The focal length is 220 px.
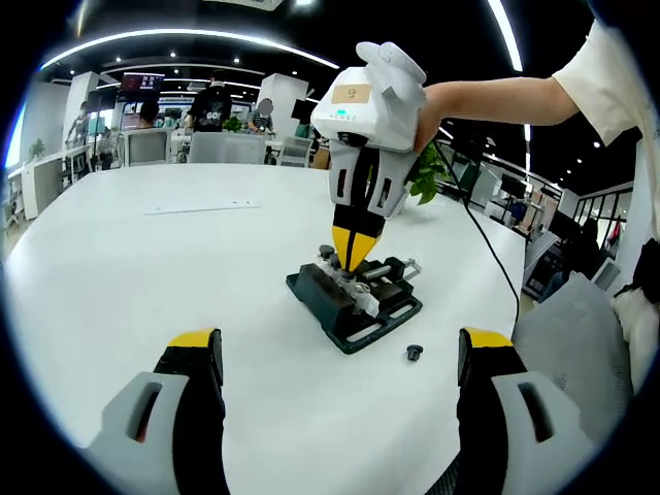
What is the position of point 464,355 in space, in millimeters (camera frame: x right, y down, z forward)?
(63, 59, 82)

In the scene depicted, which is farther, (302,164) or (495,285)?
(302,164)

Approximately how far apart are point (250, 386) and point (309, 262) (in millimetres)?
222

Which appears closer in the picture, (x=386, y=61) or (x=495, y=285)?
(x=386, y=61)

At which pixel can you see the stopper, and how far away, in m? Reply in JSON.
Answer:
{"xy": [415, 354], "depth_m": 0.198}

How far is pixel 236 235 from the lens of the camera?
0.364 metres

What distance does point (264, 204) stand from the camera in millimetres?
537

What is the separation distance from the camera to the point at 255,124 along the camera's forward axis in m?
3.498

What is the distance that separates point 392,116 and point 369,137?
0.077 ft

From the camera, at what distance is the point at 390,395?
15.7cm

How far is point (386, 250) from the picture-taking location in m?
0.449

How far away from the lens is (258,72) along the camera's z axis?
4.236 metres

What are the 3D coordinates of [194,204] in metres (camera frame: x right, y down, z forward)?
(-0.344, -0.076, 0.440)

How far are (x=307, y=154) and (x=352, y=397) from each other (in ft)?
11.451

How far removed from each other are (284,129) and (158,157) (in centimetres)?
407.3

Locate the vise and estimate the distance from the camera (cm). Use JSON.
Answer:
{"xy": [356, 299], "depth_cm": 21.8}

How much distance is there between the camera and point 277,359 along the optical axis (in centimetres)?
17.4

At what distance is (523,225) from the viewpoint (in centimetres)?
357.5

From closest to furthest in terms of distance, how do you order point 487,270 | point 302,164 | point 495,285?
point 495,285, point 487,270, point 302,164
